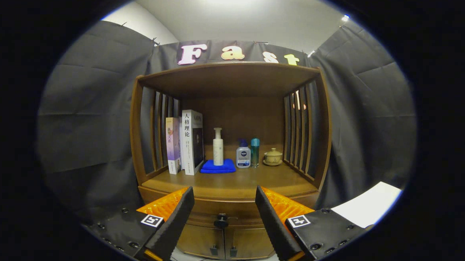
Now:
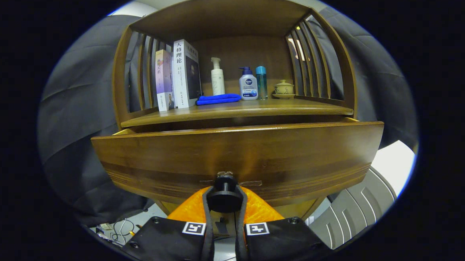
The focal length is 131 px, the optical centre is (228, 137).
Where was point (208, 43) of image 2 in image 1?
[212, 102]
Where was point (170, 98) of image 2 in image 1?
[178, 163]
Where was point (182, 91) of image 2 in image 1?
[189, 162]
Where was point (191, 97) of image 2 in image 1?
[195, 164]
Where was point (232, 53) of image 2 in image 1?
[233, 115]
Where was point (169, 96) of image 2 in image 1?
[177, 161]
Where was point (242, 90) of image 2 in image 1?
[238, 161]
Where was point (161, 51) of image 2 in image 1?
[171, 119]
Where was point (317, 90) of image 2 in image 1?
[299, 161]
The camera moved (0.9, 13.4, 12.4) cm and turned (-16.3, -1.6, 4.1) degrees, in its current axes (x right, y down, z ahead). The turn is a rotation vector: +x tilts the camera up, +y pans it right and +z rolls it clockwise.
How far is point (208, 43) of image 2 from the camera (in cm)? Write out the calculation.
Match in image 1: (212, 102)
Lens distortion: too large to triangulate
Depth by eye ≈ 42.5 cm
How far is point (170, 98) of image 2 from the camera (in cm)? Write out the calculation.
Match in image 1: (178, 163)
Lens distortion: too large to triangulate
Depth by eye ≈ 37.0 cm
